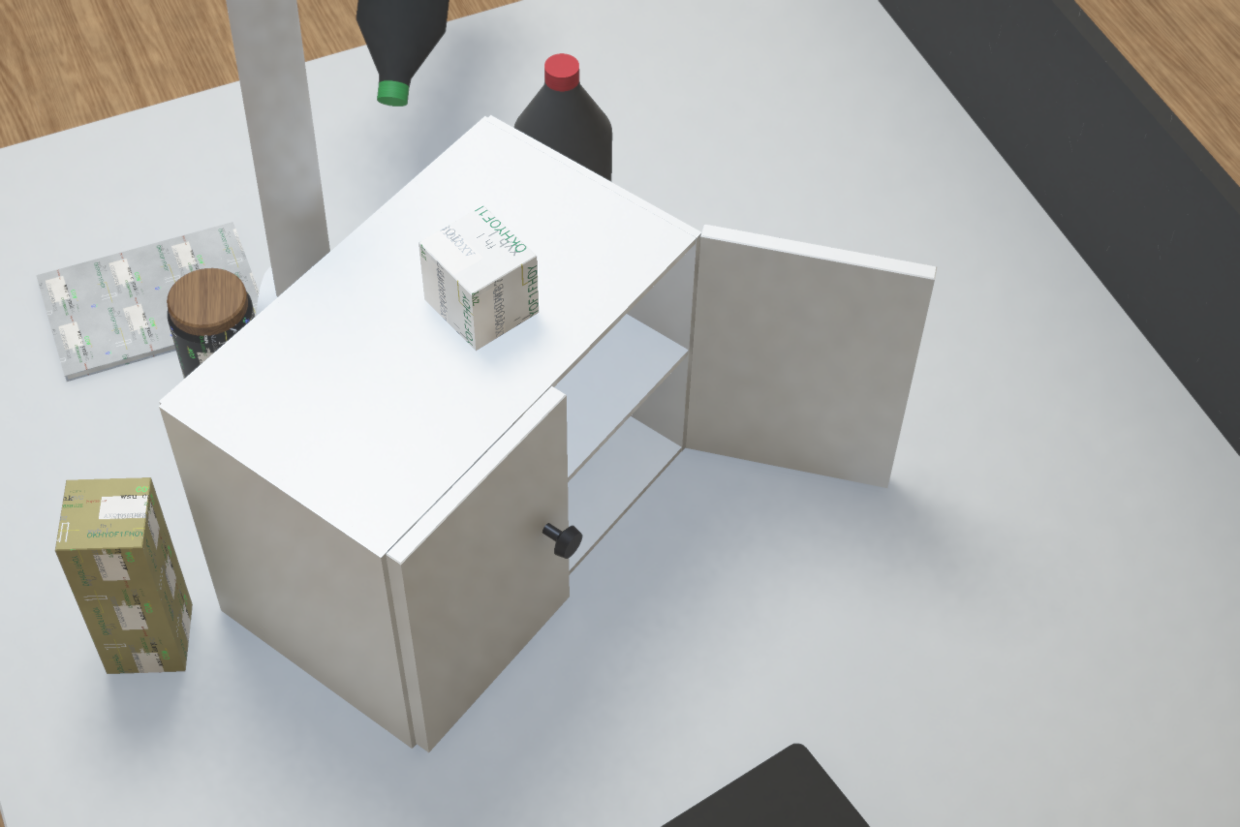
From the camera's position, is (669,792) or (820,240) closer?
(669,792)

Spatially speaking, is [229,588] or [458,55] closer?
[229,588]

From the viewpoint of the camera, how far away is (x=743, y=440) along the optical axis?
169.5 centimetres

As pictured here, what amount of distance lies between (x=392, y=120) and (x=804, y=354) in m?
0.624

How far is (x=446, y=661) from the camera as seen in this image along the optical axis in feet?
4.807

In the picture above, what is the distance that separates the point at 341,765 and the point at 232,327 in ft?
1.321

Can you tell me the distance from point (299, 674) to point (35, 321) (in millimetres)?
487

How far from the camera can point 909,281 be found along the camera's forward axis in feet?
4.850

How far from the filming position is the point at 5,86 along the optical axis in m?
3.109

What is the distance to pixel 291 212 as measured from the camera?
1.485m

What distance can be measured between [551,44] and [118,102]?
1284 millimetres

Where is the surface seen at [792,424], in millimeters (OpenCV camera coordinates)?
(154, 10, 1660)

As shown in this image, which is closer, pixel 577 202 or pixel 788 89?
pixel 577 202

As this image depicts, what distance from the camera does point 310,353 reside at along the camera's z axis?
4.643ft

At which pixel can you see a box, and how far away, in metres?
(480, 277), 1.375 metres

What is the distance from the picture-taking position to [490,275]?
1.376 m

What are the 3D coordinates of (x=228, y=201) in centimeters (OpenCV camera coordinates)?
(-40.2, -21.7, 190.8)

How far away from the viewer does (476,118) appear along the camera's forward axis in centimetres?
198.6
